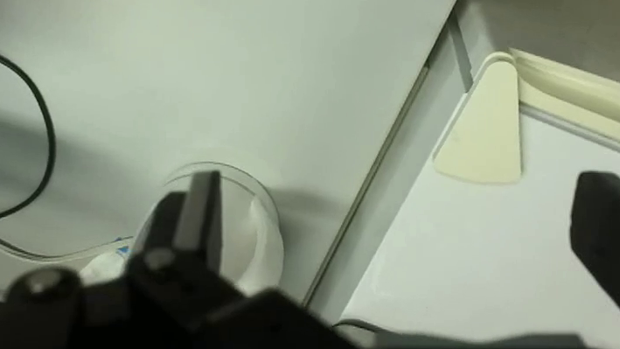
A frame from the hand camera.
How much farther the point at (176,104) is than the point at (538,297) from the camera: 12.2 cm.
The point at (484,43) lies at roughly 56.4 cm from the camera.
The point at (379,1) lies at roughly 66.7 cm from the camera.
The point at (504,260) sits 62.9 cm from the camera.
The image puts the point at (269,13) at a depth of 69.0 cm.
